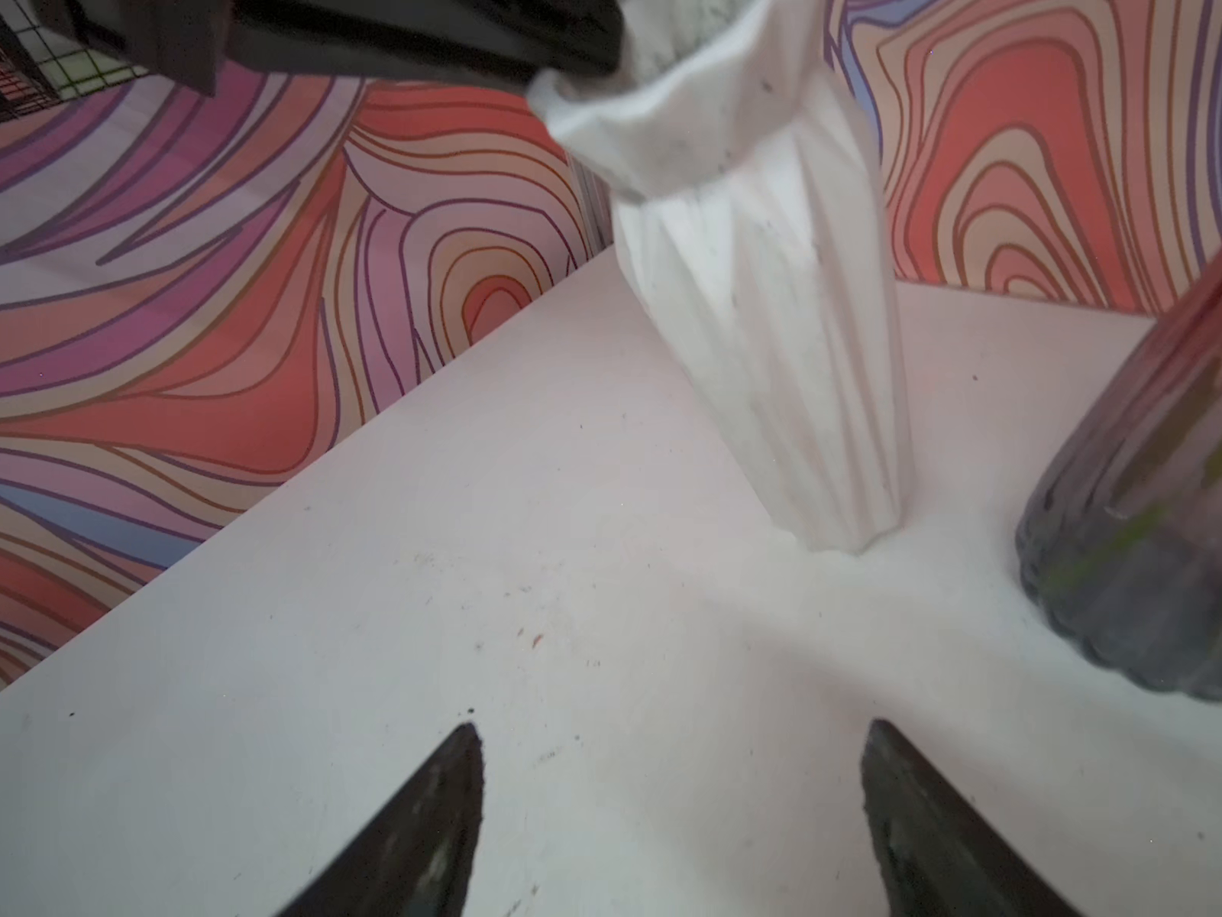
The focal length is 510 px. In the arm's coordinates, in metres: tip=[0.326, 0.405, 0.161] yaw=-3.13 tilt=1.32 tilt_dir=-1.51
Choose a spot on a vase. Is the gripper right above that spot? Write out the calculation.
Vase: at (1220, 533)
Spot straight below the gripper: (739, 912)
Offset right in the picture ~ 0.172 m
Offset up in the picture ~ 0.068 m
Picture right, in the arm's axes = (cos(yaw), sin(yaw)) = (cos(-3.13), sin(-3.13)) = (-1.000, -0.012)
Picture up, in the arm's axes = (-sin(yaw), cos(yaw)) = (0.012, -1.000)
Move = offset right * picture right + offset up * picture up = 0.172 * (-1.000, -0.012) + 0.068 * (0.012, -1.000) = (-0.171, -0.070) m
Target = tip + move = (0.326, 0.405) + (-0.171, -0.070) = (0.155, 0.335) m
Distance to move = sqrt((-0.171)**2 + (-0.070)**2) = 0.185 m
Lined up (within 0.02 m)? 0.185 >= 0.02, so no
